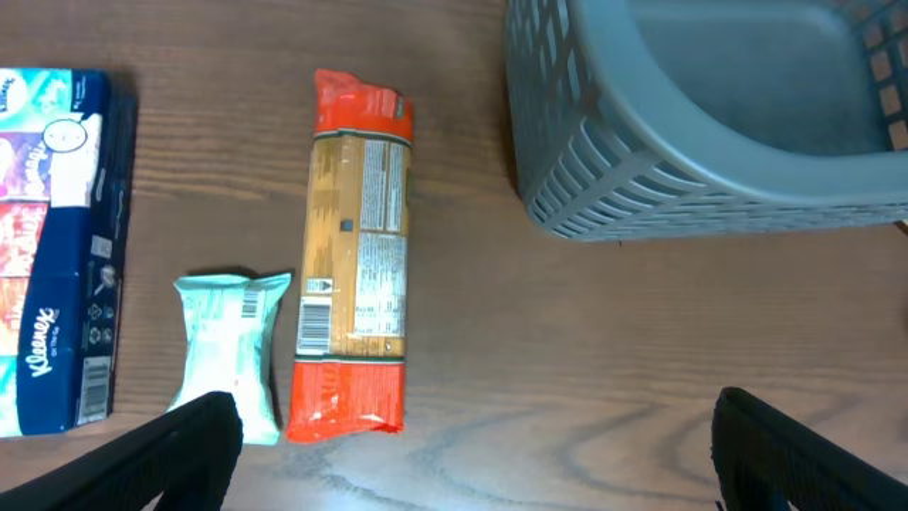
If the mint green packet at (229, 348) is to end up where the blue tissue pack at (57, 327) is now, must it go left or right in the camera view?
1) right
2) left

2

If y coordinates were measured upward from the bottom edge of the photo, which of the mint green packet at (229, 348) or the orange-ended packet at (358, 256) would have the smaller y?
1) the mint green packet
2) the orange-ended packet

1

Cutting the photo along a vertical line between the blue tissue pack at (57, 327) and the orange-ended packet at (358, 256), which half, left or right, would the orange-ended packet at (358, 256) end up in?
1) left
2) right

2

Scanning the photo from top to bottom, which of the mint green packet at (229, 348) or the orange-ended packet at (358, 256) would you reach last?
1) the mint green packet
2) the orange-ended packet

1

